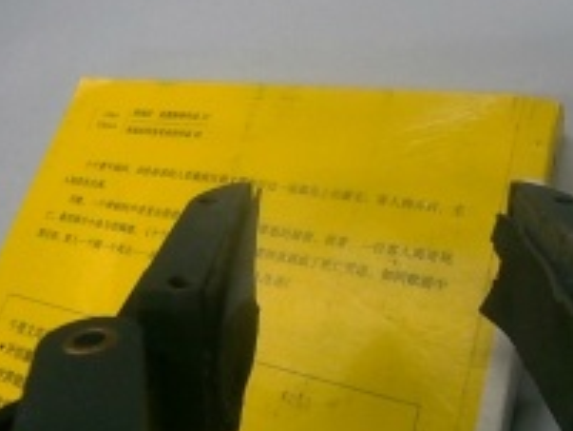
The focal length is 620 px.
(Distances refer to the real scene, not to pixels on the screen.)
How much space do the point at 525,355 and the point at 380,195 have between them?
60mm

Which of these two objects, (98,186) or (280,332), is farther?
(98,186)

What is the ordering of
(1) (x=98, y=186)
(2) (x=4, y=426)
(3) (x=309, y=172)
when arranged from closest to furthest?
(2) (x=4, y=426), (3) (x=309, y=172), (1) (x=98, y=186)

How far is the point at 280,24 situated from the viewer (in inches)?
7.99

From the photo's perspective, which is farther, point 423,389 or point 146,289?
point 423,389

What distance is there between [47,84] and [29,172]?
42mm

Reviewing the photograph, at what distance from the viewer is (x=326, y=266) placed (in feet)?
0.451

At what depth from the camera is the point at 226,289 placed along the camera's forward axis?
0.079 metres

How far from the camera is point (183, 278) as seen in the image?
0.075 metres

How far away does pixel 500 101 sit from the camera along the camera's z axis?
5.34 inches

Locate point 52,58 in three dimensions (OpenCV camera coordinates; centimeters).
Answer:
(-9.5, -6.4, 25.6)

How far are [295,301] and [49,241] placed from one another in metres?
0.079

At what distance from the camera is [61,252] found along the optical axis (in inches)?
6.83

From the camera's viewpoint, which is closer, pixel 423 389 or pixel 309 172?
pixel 423 389

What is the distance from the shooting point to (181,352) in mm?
72

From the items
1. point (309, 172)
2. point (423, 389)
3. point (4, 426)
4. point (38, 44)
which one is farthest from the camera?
point (38, 44)

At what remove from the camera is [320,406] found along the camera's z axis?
0.411 feet

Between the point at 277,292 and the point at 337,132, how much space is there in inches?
1.63

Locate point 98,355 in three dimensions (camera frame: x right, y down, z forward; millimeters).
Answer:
(-19, 14, 66)

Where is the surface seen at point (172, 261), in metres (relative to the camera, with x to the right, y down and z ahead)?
(-0.014, 0.006, 0.079)

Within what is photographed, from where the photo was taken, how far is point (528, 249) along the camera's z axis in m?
0.083

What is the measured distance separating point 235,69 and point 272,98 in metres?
0.045
